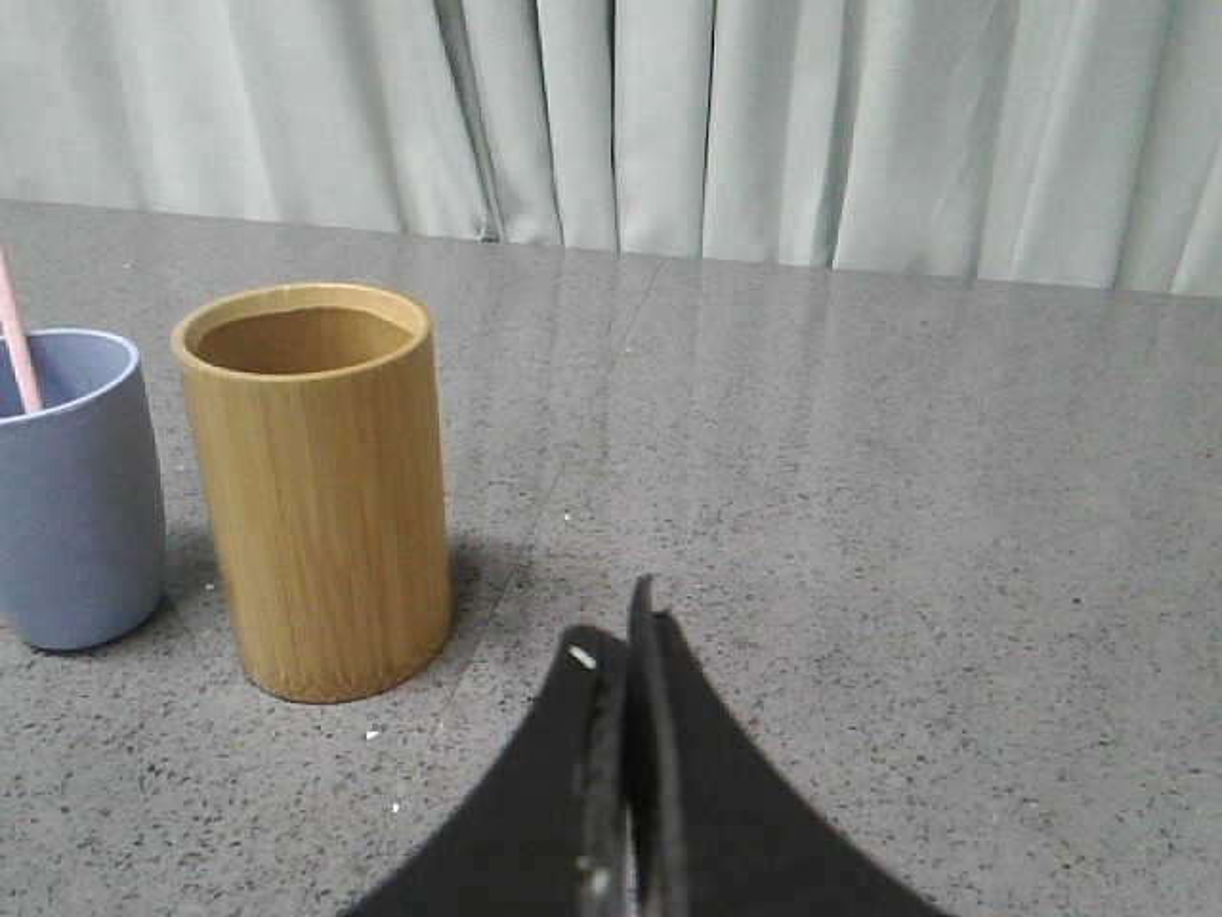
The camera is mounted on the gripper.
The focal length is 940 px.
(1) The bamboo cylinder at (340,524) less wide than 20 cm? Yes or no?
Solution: Yes
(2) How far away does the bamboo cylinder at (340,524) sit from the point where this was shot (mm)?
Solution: Around 304 mm
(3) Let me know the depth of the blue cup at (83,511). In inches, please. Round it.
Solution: Around 13 in
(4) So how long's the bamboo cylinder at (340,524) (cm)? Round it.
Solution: Around 15 cm
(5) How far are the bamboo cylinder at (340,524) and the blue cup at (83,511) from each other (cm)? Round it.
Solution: Around 10 cm
